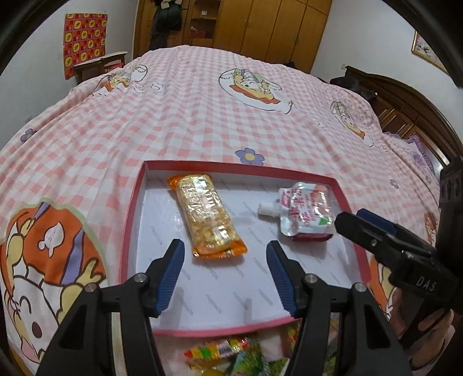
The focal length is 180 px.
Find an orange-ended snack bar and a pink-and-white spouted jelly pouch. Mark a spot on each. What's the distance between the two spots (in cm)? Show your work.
Orange-ended snack bar: pixel (207, 215), depth ≈ 17.1 cm
Pink-and-white spouted jelly pouch: pixel (306, 212), depth ≈ 18.9 cm
Difference across the image ≈ 11.2 cm
Depth difference = 18.9 − 17.1 = 1.8 cm
Total distance = √(difference across the image² + depth difference²) = √(11.2² + 1.8²) = 11.3 cm
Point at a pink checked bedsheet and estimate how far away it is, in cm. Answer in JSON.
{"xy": [202, 121], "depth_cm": 32.8}
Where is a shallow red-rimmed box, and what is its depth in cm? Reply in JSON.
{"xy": [132, 208], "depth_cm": 15.5}
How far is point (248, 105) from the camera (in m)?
0.465
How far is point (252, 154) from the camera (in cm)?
29.4
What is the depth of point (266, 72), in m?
0.659
